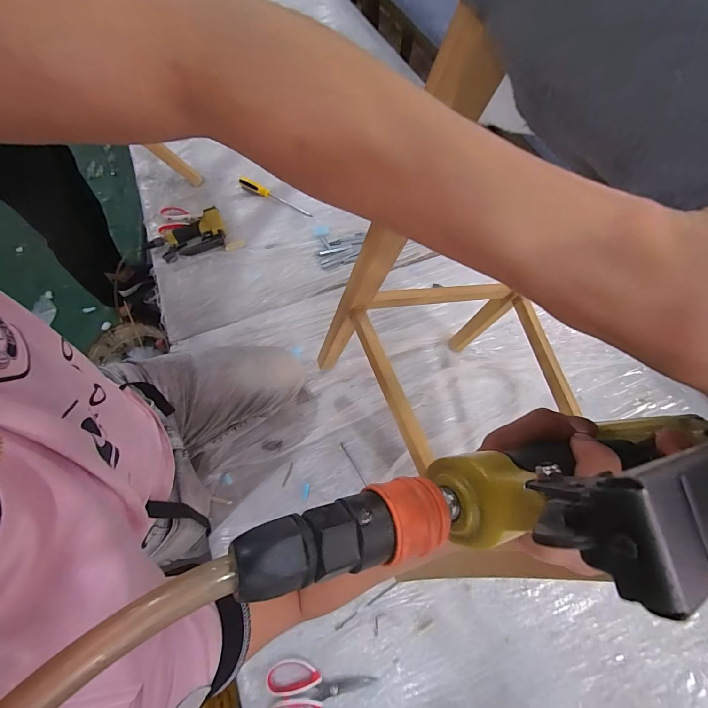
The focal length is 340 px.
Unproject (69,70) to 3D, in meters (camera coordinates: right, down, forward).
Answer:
(-0.122, -0.121, 0.147)

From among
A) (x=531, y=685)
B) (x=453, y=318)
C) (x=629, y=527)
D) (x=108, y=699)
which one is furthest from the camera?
(x=453, y=318)

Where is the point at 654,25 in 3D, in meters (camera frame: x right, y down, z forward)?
(0.137, -0.150, 0.158)

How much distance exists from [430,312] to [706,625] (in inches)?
32.17

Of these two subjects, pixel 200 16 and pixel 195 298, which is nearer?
pixel 200 16

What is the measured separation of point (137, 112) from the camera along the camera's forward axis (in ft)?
0.549

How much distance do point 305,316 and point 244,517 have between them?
0.495 metres

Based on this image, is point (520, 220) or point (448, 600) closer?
point (520, 220)

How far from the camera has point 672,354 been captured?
0.139m

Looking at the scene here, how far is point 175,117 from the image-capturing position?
17.6 centimetres

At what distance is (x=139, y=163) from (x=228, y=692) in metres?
1.596

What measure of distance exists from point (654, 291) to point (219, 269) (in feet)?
3.338

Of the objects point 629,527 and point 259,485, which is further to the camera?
point 259,485

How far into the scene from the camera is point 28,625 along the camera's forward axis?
0.527ft

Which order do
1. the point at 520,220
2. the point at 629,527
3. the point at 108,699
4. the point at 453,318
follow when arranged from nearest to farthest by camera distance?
the point at 629,527, the point at 520,220, the point at 108,699, the point at 453,318

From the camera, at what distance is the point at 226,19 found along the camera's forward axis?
0.161 metres

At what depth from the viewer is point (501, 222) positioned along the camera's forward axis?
5.74 inches

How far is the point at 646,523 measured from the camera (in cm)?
7.2

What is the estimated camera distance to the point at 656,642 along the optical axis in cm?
63.8

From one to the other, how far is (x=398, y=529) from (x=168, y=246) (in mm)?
1131

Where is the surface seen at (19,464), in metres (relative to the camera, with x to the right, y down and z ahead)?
(-0.178, 0.059, 0.183)

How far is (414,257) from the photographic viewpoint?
1013 mm

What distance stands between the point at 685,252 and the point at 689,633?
912mm
